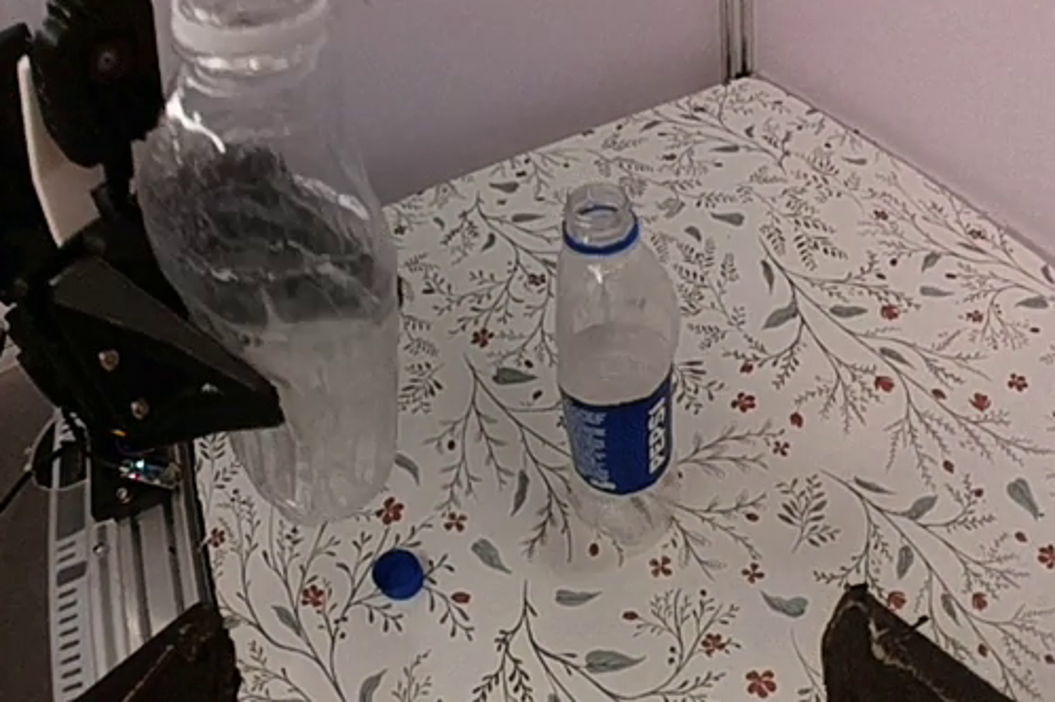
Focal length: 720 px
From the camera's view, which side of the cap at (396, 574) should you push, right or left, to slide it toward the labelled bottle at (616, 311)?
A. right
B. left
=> B.
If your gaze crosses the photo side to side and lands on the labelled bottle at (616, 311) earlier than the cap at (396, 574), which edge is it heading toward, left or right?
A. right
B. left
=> B.
